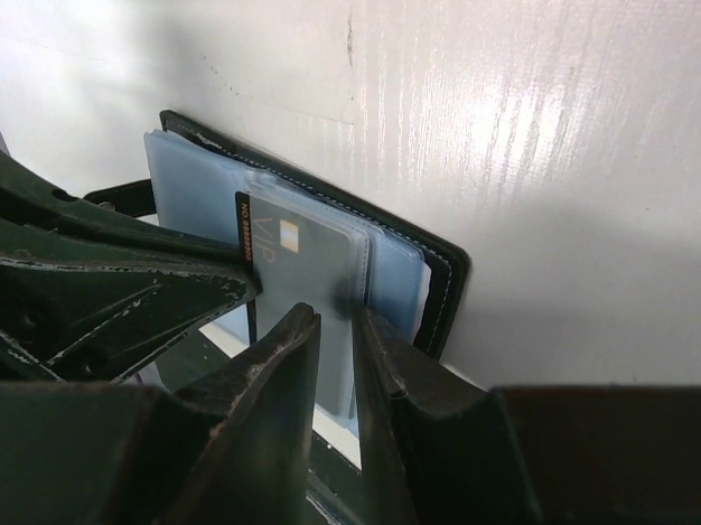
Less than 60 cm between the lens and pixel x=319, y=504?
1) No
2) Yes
2) Yes
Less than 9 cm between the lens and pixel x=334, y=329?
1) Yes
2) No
2) No
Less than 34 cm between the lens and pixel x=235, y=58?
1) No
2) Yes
2) Yes
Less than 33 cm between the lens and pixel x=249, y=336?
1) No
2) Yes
2) Yes
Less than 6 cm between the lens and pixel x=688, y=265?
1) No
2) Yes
1) No
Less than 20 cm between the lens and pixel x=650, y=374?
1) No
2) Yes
2) Yes
